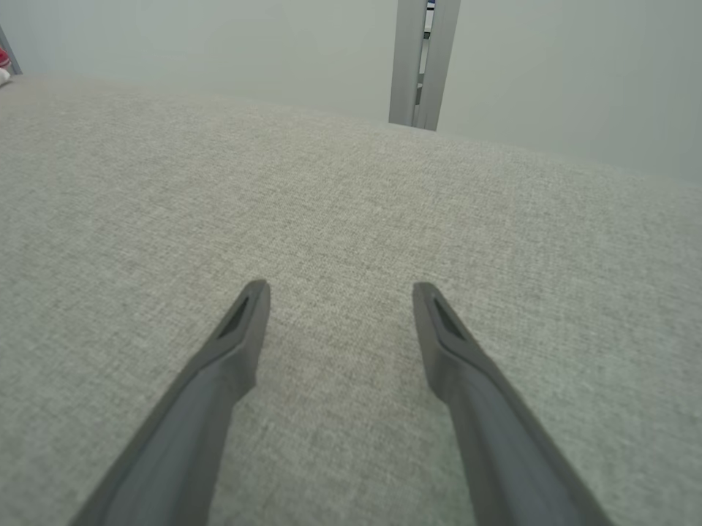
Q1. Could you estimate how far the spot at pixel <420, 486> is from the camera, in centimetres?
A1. ~8.1 cm.

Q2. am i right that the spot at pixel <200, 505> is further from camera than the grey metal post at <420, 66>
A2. No.

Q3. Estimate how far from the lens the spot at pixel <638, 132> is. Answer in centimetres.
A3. ~45.0 cm.

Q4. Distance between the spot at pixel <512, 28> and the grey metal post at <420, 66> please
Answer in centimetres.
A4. ~12.0 cm.

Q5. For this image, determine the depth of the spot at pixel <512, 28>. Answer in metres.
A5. ~0.436 m.

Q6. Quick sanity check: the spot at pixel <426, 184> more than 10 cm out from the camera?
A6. Yes.

